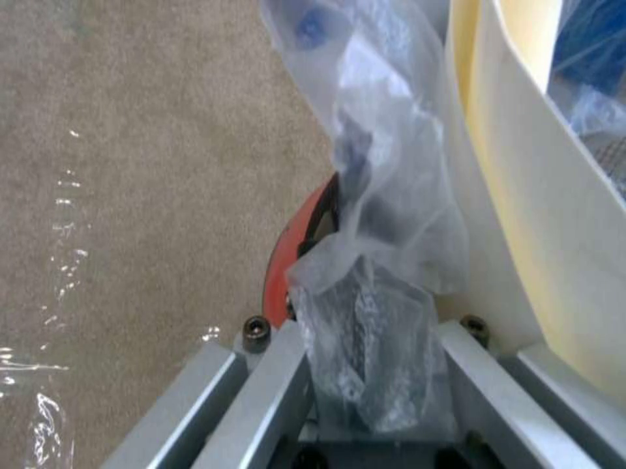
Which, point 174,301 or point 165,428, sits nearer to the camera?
point 165,428

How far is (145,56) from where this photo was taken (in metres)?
0.525

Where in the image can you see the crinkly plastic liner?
[378, 215]

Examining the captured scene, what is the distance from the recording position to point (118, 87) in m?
0.490

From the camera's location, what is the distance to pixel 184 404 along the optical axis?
7.0cm

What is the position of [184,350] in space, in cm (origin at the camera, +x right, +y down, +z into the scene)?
(-16.4, 11.2, 40.6)

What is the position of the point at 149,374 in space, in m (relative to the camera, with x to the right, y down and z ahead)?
(-0.199, 0.129, 0.386)

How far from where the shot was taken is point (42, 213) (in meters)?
0.399

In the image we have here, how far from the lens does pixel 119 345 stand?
38.4 cm

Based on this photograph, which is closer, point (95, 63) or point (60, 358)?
point (60, 358)

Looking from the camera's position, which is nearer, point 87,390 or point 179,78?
point 87,390

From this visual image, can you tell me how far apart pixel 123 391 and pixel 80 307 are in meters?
0.093

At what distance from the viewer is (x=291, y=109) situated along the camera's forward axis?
1.968ft

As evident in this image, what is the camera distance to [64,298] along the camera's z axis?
379mm

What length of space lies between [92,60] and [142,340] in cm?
34.2

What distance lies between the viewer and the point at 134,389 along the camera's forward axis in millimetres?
377

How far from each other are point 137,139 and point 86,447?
1.018 feet

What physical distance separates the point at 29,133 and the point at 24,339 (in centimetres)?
21.1
